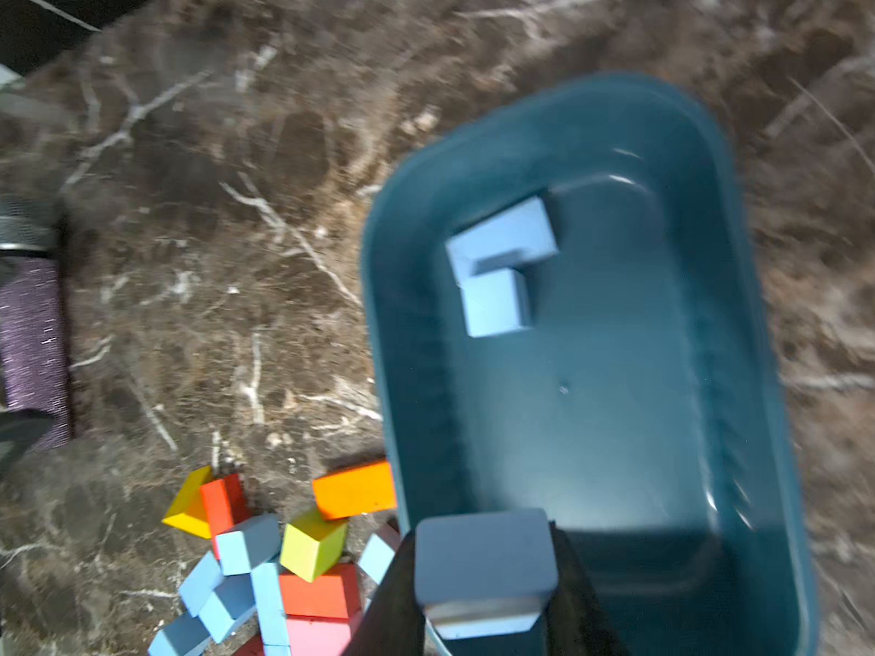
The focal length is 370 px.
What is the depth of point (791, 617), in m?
0.14
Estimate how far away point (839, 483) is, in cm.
17.7
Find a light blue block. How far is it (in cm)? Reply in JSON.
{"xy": [251, 543], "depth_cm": 27.7}
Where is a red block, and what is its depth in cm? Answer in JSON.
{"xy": [222, 493], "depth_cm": 30.0}
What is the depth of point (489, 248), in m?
0.21
